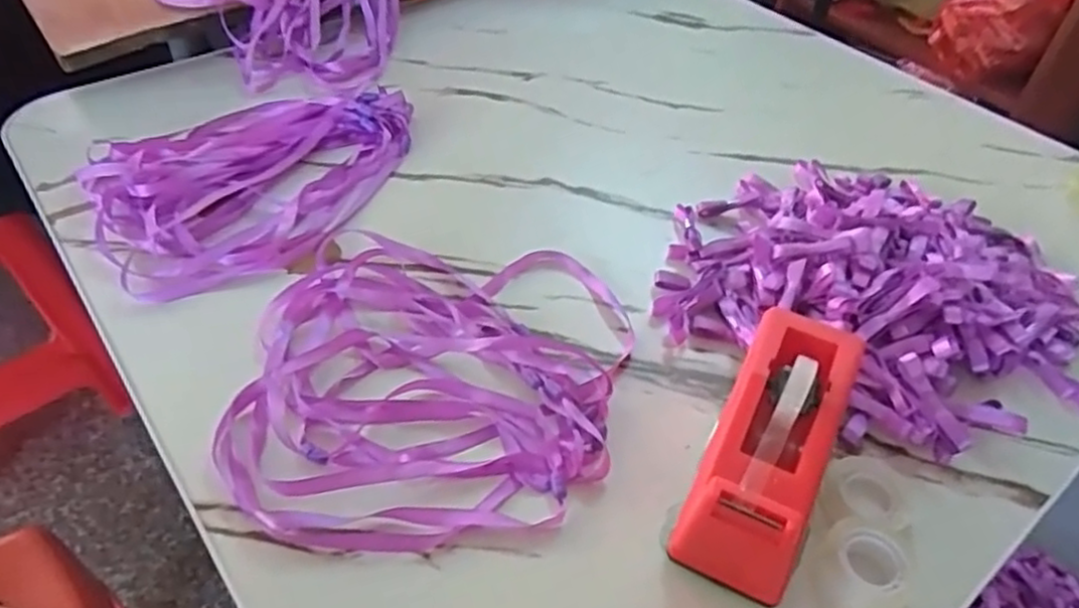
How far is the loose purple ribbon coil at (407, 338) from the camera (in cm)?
45.7
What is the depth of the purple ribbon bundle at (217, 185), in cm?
58.8
